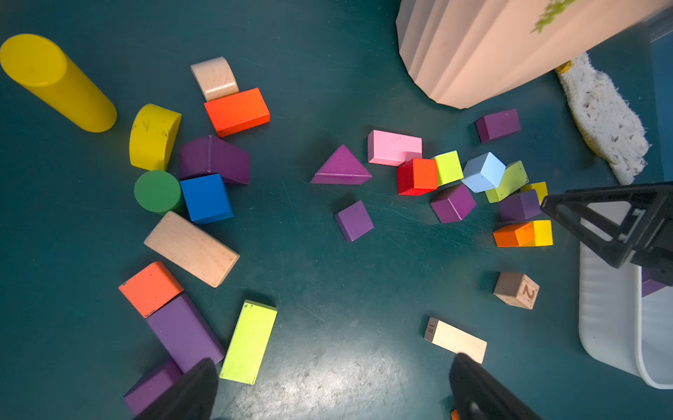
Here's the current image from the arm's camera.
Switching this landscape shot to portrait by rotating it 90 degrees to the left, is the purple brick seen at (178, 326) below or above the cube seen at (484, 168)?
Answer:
below
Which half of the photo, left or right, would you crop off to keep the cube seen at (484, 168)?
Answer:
left
